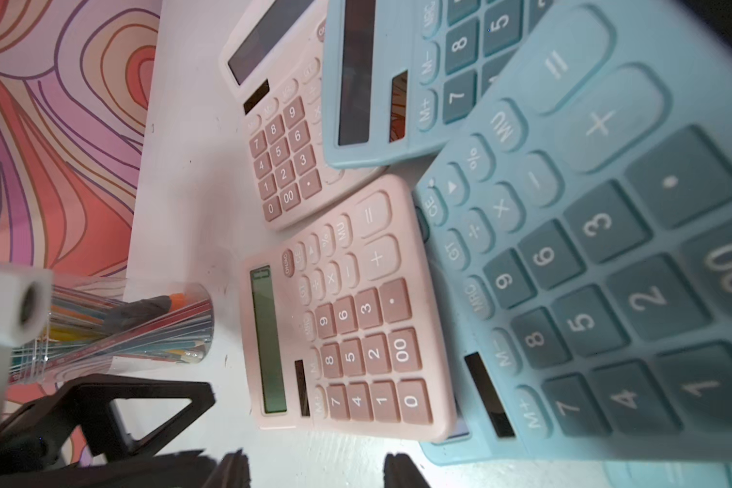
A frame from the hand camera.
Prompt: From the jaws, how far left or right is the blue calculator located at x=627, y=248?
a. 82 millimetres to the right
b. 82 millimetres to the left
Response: a

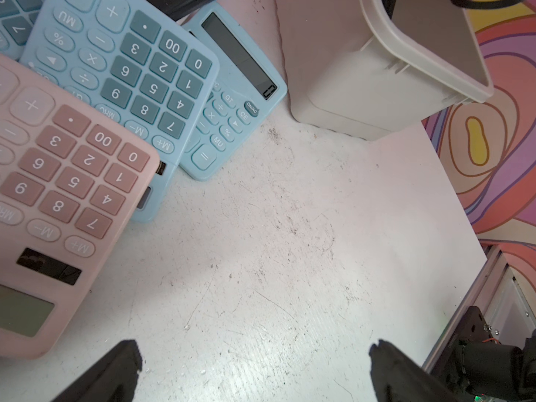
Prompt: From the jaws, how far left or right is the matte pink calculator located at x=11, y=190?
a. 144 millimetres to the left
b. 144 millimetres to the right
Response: a

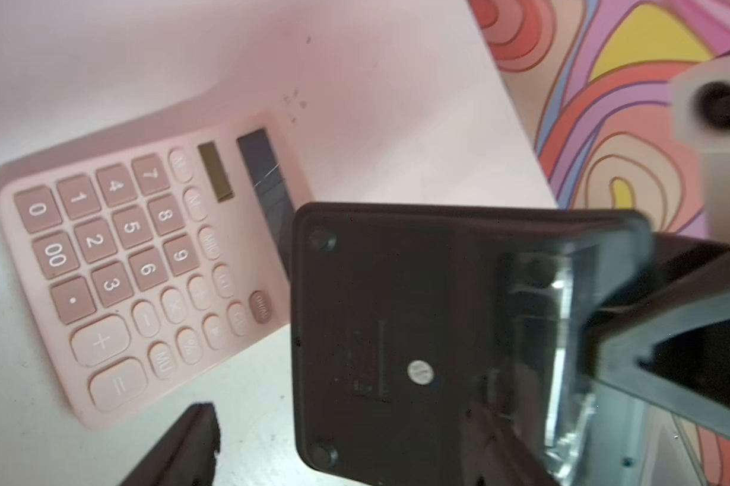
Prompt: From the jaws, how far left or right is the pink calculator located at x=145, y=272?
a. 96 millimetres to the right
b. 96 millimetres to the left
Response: b

